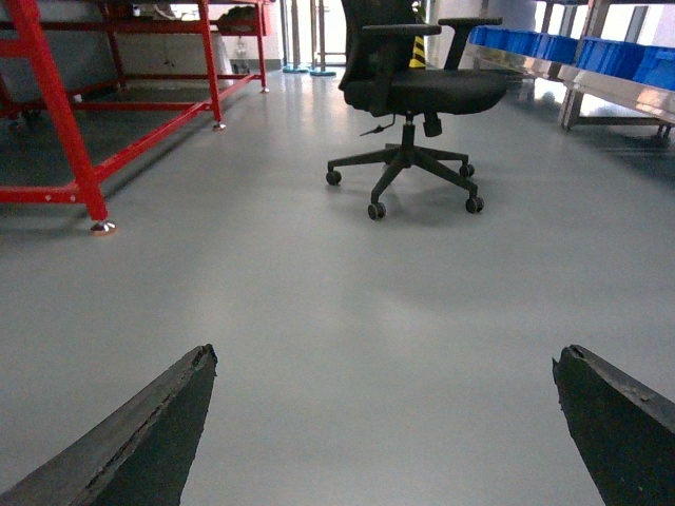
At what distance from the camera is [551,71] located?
8.183 feet

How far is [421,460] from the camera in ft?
2.344

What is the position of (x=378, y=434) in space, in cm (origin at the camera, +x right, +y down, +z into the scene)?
(5.9, 30.9, 75.6)

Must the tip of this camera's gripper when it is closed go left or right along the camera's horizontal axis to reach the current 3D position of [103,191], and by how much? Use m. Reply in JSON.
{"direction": "left", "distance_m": 1.001}

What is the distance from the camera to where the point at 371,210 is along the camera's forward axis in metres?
1.508

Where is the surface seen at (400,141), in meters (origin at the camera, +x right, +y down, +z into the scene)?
(0.312, -0.685, 2.378)

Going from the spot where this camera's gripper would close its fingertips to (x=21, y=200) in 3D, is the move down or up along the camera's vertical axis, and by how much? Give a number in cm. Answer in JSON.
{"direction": "up", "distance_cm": 22.4}

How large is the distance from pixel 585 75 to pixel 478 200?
1197mm

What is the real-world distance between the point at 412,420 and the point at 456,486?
138 millimetres

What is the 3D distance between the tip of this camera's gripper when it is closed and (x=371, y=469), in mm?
679

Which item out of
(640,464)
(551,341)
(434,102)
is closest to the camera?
(640,464)

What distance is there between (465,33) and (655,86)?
2.653 feet

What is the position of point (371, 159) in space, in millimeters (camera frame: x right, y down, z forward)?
(110, -424, 1729)

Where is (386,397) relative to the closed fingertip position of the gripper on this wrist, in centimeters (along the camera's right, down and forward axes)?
(7.2, 24.3, 72.6)

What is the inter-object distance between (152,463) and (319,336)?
911 millimetres

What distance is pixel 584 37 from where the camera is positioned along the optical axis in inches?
88.44

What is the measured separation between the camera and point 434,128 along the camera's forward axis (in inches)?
62.27

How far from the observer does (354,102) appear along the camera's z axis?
1489mm

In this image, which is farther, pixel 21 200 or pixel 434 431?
pixel 21 200

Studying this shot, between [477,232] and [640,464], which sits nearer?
[640,464]

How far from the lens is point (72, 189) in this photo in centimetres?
134.1

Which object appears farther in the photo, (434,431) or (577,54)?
(577,54)

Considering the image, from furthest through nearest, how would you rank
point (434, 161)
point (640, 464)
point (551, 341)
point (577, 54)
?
1. point (577, 54)
2. point (434, 161)
3. point (551, 341)
4. point (640, 464)

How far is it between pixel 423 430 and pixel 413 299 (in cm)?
40.0

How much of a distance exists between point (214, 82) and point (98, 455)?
2.739m

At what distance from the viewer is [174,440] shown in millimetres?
84

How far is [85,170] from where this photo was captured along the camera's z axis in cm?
129.9
